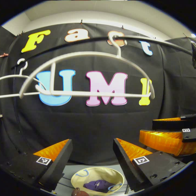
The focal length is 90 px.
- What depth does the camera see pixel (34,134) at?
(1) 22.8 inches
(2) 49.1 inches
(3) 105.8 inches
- 1
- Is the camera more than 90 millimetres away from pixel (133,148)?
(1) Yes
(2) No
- 1
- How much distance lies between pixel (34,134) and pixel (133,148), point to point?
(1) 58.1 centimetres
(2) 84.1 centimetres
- 2
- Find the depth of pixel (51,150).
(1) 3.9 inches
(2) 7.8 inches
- 1
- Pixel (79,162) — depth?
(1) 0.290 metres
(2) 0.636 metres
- 2
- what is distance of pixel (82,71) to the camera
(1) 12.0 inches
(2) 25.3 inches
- 2
